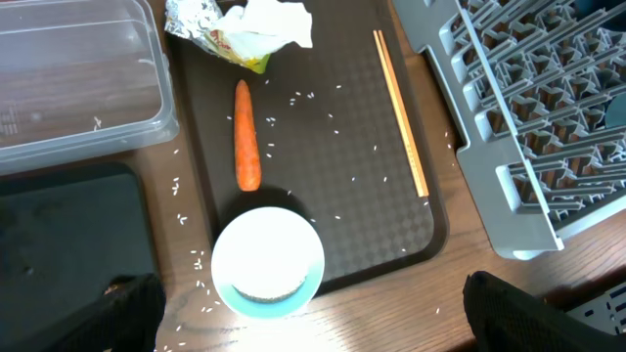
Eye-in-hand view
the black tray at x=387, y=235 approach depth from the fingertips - 11 inches
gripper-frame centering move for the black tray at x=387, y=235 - 4 inches right / 7 inches down
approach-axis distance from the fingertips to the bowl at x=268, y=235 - 9 inches
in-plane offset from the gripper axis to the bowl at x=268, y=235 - 2 inches left / 6 inches down
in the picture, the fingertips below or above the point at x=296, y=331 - above
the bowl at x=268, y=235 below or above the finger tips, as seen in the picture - above
